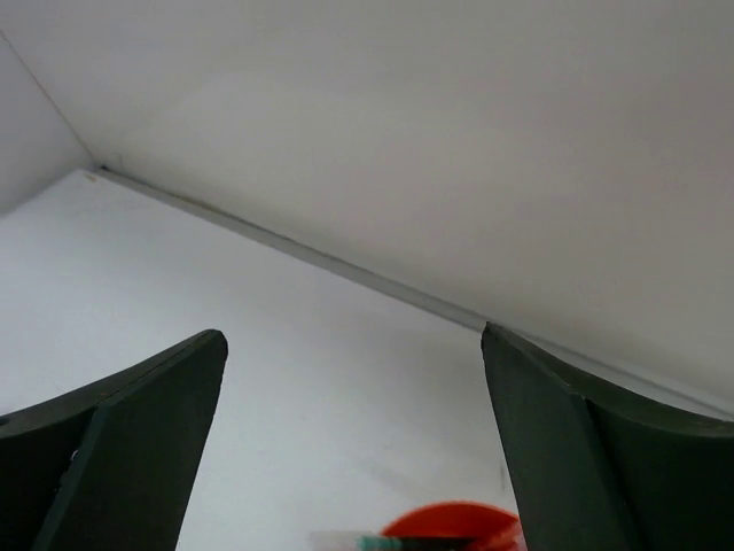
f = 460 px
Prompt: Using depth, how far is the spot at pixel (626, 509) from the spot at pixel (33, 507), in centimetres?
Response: 8.8 centimetres

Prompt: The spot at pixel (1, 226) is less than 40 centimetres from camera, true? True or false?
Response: false

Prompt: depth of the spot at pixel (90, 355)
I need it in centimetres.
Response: 50.5 centimetres

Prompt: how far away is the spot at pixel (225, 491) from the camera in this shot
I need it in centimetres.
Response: 38.4 centimetres

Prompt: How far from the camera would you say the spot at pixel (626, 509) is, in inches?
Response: 2.6 inches

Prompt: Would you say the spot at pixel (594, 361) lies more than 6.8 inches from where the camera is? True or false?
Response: true

